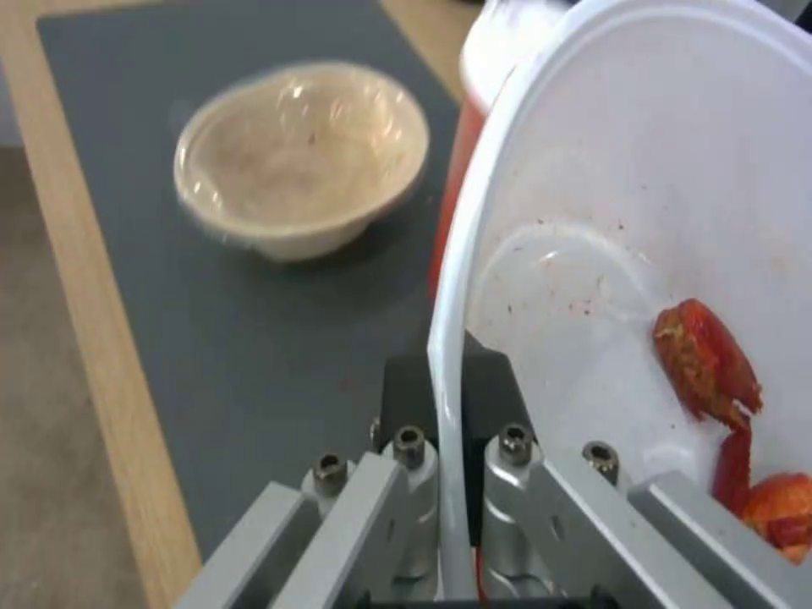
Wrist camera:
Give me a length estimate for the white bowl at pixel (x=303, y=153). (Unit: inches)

roughly 8.5 inches

